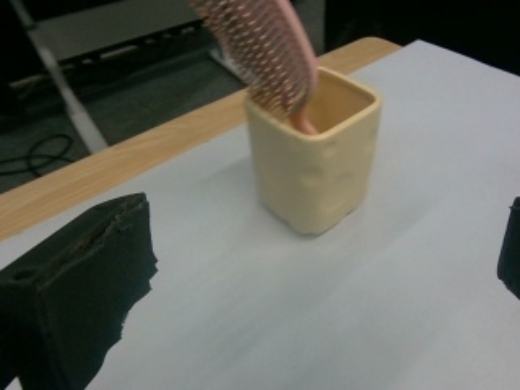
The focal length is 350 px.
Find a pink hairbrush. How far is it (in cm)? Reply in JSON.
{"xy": [255, 26], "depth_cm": 19.3}
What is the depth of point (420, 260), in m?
0.292
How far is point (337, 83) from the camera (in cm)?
28.6
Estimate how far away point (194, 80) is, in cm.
172.7
